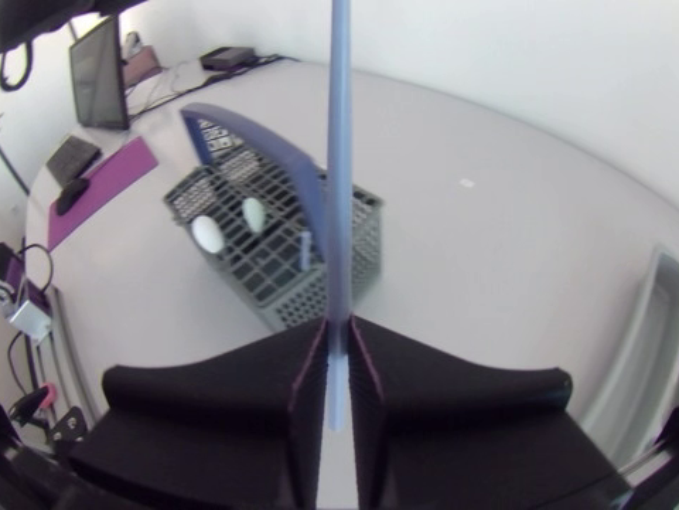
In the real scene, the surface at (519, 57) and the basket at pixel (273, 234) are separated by 0.59 m, point to point.
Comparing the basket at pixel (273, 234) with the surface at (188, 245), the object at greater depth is the surface at (188, 245).
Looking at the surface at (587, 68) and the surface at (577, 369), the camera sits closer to the surface at (577, 369).
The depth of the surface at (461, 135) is 0.54 m.
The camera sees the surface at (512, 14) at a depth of 0.42 m.
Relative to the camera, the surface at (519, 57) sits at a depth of 0.47 m.
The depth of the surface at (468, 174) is 0.47 m.
